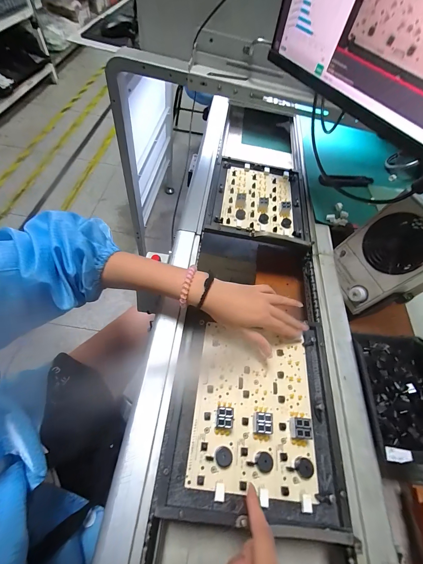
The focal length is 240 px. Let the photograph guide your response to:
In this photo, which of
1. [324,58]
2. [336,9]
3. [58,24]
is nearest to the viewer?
[336,9]

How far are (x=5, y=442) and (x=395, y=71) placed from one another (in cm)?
68.1

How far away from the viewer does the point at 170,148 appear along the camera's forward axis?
1259 millimetres

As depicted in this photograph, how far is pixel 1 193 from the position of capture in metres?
1.395

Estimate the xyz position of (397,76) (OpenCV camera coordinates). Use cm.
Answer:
(25.3, -28.0, 32.9)

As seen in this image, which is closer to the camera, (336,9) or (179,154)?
(336,9)

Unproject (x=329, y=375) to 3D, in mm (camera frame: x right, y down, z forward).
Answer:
(184, 147, 377)

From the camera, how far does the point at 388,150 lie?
0.667m

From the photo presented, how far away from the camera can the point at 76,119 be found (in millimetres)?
1660

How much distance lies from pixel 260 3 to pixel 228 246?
50.9cm

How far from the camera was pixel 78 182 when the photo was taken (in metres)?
1.516

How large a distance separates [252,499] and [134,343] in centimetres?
42.2

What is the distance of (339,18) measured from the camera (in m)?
0.358

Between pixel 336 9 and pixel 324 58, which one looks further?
pixel 324 58

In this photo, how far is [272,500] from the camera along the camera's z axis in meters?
0.293

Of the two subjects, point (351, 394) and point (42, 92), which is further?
point (42, 92)

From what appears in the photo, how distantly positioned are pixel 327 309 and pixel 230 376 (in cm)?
21.6

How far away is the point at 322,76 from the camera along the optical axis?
16.02 inches

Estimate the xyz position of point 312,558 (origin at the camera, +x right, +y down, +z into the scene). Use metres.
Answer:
(0.143, 0.391, 0.340)

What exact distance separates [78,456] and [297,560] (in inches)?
14.86

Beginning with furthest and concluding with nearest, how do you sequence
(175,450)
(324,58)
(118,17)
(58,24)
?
(58,24)
(118,17)
(324,58)
(175,450)

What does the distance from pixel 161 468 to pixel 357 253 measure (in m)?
0.506

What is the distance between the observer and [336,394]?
0.361 metres
